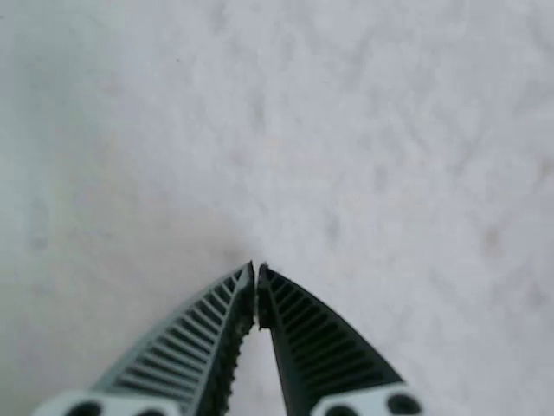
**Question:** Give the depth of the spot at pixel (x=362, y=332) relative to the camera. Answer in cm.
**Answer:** 13.2 centimeters.

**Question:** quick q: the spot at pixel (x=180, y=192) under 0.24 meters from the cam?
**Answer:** Yes.

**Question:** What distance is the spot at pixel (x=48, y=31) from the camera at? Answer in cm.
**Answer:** 14.7 centimeters.

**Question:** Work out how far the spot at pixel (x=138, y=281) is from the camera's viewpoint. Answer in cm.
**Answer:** 14.2 centimeters.

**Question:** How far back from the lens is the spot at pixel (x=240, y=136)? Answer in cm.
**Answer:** 13.8 centimeters.

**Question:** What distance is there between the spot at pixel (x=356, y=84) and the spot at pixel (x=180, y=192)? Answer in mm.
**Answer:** 72 millimeters.

